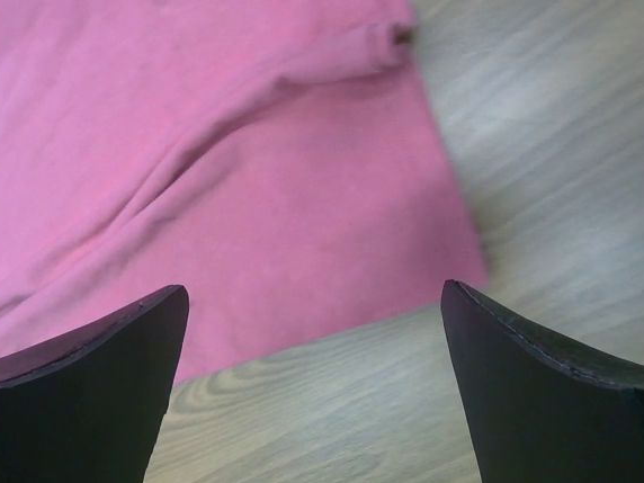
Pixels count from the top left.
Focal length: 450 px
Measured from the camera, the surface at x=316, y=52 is 0.213 m away.
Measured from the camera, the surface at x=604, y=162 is 0.181 m away.
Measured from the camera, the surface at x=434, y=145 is 0.201 m away.
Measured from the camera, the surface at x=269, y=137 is 0.226 m away.
